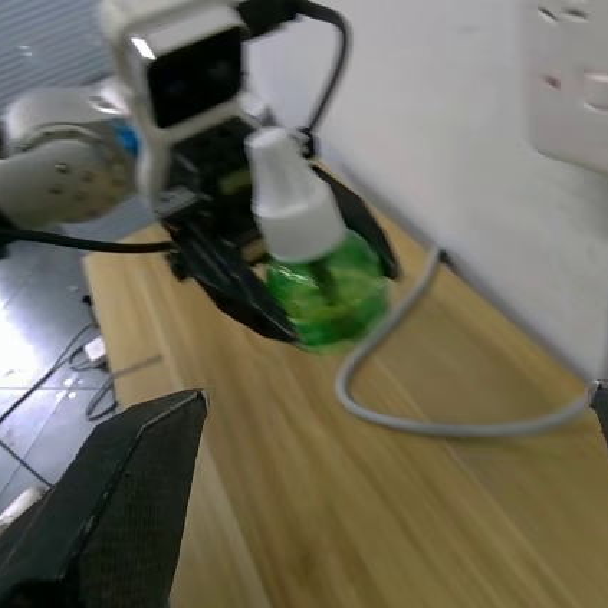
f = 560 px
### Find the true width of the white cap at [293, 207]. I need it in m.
About 0.028 meters across.

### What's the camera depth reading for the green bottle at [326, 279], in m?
Its depth is about 0.211 meters.

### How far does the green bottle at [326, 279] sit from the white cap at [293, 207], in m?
Roughly 0.030 meters.

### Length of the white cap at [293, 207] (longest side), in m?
Approximately 0.047 meters.

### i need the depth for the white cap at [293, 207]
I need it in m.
Estimated at 0.195 meters.

